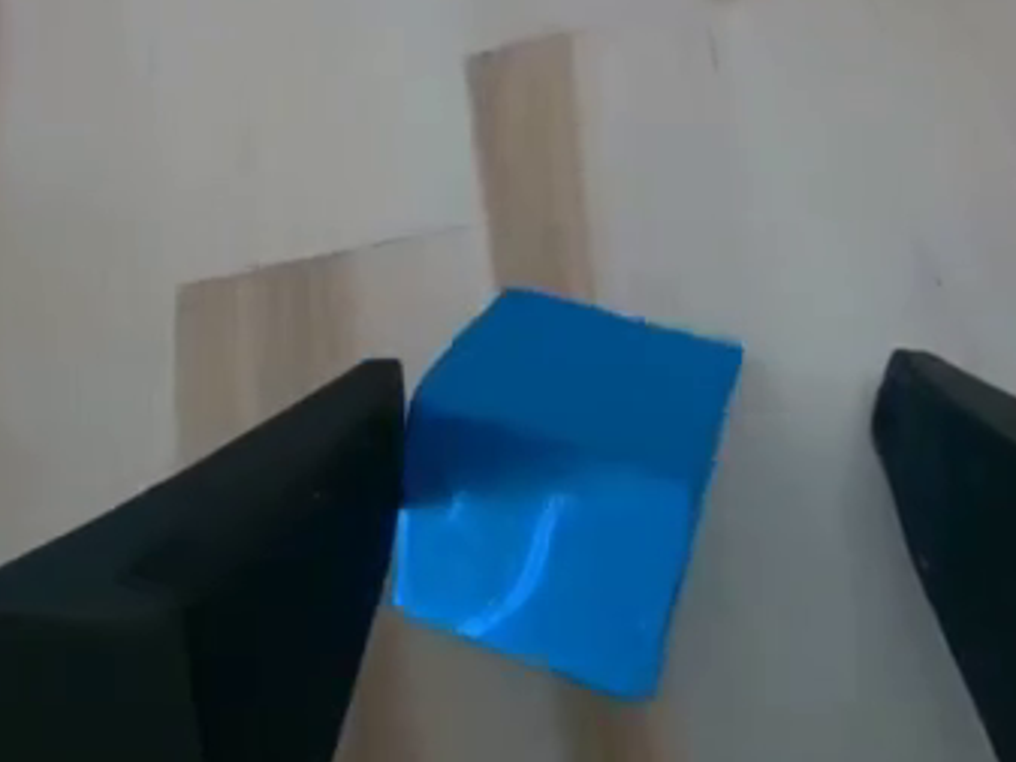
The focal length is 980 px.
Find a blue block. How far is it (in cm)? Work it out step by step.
Location: (571, 399)
Opposite edges: (507, 652), (595, 307)
Size in pixels = √((595 − 507)² + (652 − 307)²) = 356 px
Actual size ≈ 3.4 cm
Distance = focal length × actual size / size in pixels = 980 × 3.4 / 356 = 9.4 cm
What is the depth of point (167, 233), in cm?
12.2
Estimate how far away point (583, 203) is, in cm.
11.6
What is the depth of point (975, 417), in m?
0.088
